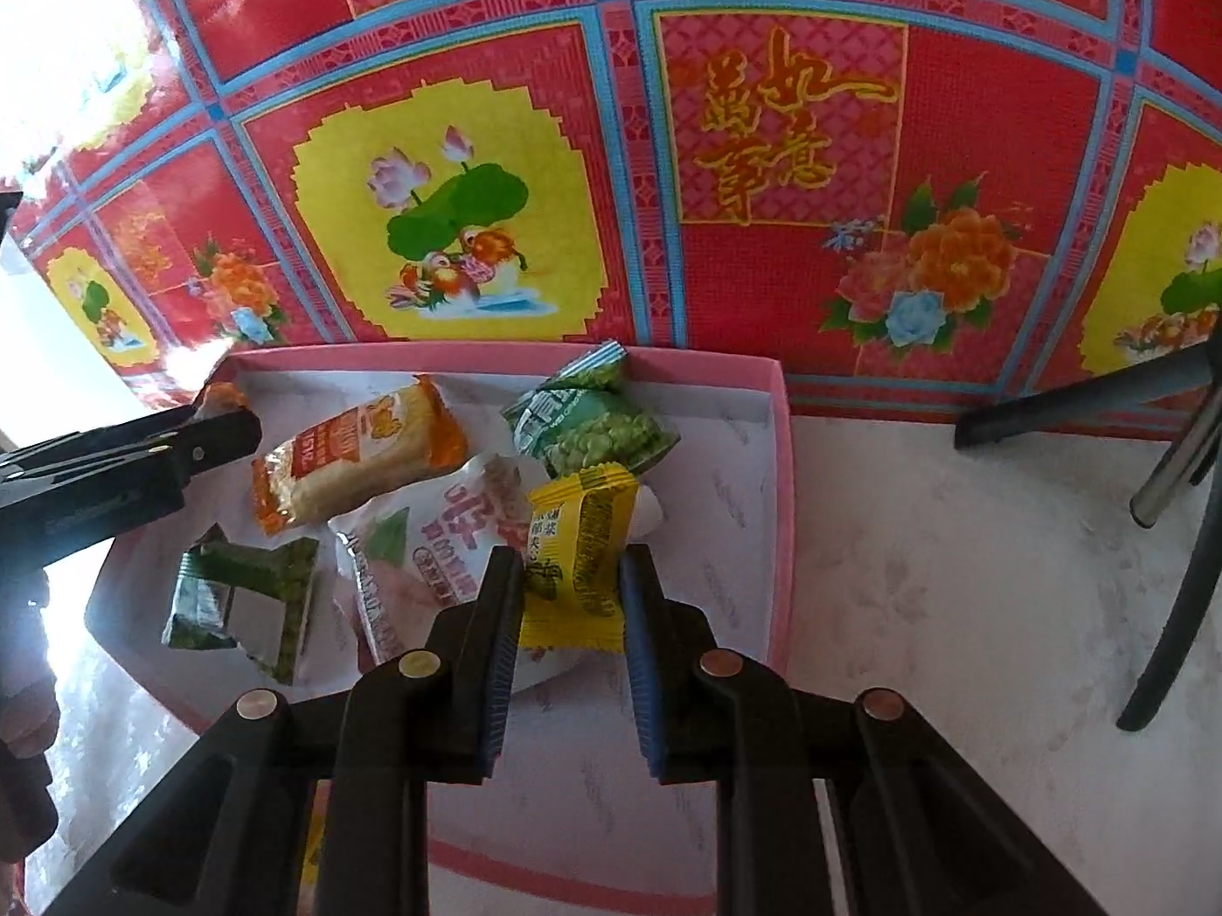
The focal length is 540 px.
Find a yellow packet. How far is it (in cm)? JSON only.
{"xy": [579, 521], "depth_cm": 11.8}
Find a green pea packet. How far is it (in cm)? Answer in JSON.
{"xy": [234, 595], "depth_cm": 15.3}
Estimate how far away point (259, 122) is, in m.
0.144
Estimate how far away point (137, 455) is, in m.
0.119
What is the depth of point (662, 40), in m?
0.109
